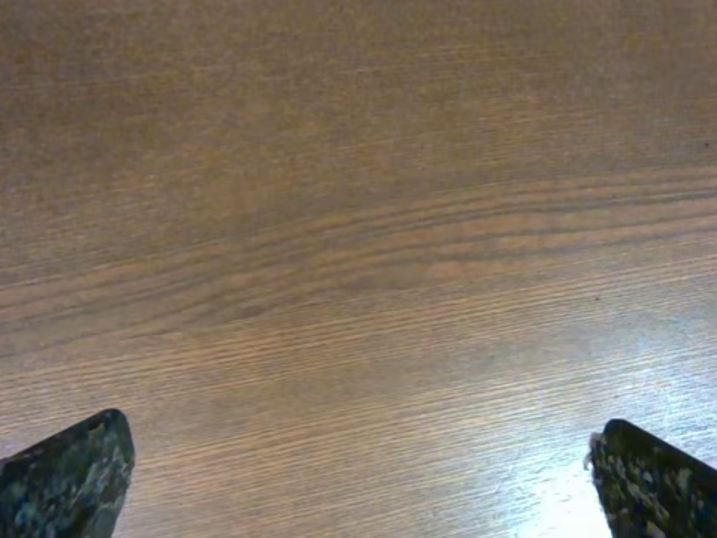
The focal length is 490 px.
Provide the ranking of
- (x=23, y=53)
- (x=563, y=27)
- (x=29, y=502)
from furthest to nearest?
(x=563, y=27) > (x=23, y=53) > (x=29, y=502)

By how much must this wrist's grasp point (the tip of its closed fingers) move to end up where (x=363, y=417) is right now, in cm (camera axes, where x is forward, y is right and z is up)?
(14.1, 0.1, -3.9)

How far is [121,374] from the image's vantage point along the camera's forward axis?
0.221 m

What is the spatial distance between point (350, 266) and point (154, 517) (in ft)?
0.480

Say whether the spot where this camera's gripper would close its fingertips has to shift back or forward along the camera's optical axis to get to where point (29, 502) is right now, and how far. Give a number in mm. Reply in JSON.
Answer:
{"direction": "back", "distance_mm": 28}

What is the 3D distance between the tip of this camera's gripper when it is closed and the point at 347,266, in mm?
145

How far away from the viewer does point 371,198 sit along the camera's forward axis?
0.237 metres

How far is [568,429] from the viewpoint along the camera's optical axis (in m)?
0.251

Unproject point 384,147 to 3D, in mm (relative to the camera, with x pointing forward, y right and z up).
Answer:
(238, 13, 60)

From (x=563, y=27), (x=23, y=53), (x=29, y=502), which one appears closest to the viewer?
(x=29, y=502)

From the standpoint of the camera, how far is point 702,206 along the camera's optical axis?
0.858ft

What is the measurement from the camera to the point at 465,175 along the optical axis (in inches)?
9.57

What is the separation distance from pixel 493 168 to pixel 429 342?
94 millimetres

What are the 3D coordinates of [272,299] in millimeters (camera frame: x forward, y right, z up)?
(230, -40, -14)

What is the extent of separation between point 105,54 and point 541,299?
239mm

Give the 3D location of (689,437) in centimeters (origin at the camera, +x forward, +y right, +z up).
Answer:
(26.1, 18.4, -9.3)

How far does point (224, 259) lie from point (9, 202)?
95 millimetres

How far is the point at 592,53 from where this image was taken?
0.829 ft

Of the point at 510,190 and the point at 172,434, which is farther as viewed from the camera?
the point at 510,190

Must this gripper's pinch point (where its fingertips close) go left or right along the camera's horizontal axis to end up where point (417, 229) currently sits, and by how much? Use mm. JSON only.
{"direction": "right", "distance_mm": 27}

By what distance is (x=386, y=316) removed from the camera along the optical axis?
0.238 m

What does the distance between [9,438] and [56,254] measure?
0.083 metres

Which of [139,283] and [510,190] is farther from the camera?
[510,190]

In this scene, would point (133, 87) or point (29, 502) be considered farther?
point (133, 87)

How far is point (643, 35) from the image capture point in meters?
0.257

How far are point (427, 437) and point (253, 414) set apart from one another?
8.6 centimetres

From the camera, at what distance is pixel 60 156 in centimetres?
21.8
